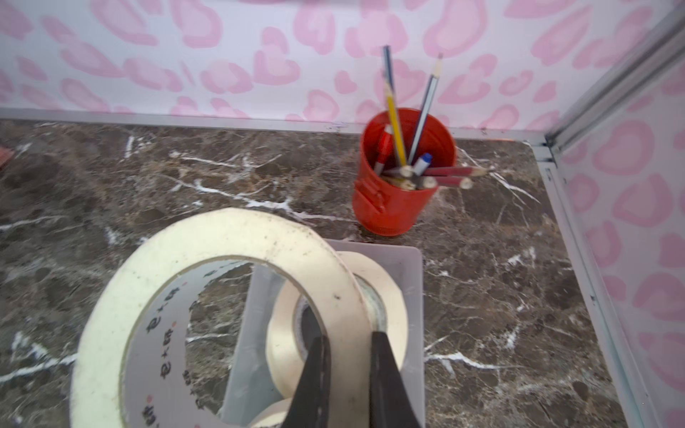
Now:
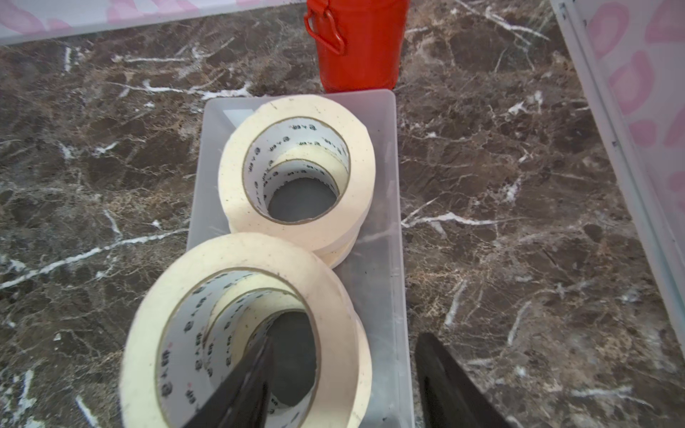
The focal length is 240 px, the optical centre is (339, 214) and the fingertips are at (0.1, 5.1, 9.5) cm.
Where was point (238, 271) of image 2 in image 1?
out of view
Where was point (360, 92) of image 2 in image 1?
[392, 244]
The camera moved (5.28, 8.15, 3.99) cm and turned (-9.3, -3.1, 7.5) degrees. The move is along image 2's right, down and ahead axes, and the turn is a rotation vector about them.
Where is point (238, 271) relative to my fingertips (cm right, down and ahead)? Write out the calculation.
Match in image 1: out of view, so can't triangulate
Depth ≈ 12.5 cm
Right of the camera ≈ -5.2 cm
Down from the camera ≈ 2.8 cm
Offset = (right, down, depth) − fingertips = (-5.2, 2.8, 12.5) − (0.1, 5.1, 9.5) = (-5.3, -2.3, 3.0) cm
Between the fingers? no
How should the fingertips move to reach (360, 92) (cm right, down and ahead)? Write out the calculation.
Match in image 1: (392, 244)
Lens distortion: small, but non-square pixels can throw off triangulation
Depth ≈ 21.1 cm
Right of the camera ≈ 1.9 cm
Down from the camera ≈ -10.0 cm
Offset = (right, down, depth) − fingertips = (1.9, -10.0, 21.1) − (0.1, 5.1, 9.5) = (1.8, -15.1, 11.6) cm
Between the fingers? no
